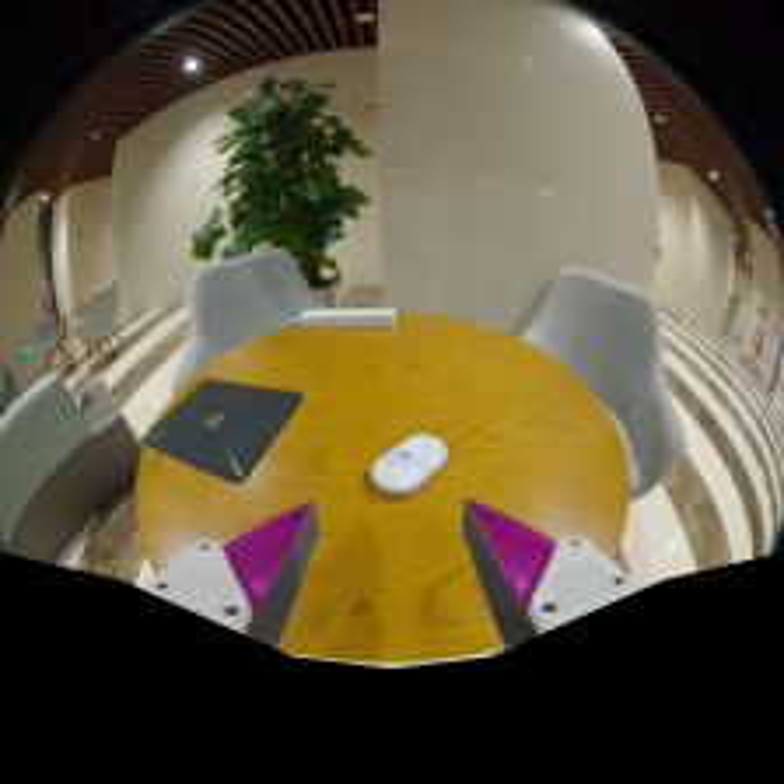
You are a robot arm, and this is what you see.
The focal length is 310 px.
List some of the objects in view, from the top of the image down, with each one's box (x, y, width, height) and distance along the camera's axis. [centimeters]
- green potted plant: [192, 77, 179, 210]; 125.4 cm
- gray chair: [172, 248, 154, 144]; 114.5 cm
- gray chair: [522, 266, 164, 231]; 97.6 cm
- white rectangular box: [301, 308, 95, 21]; 72.9 cm
- black mouse pad: [144, 378, 160, 105]; 42.6 cm
- white computer mouse: [371, 434, 77, 60]; 35.6 cm

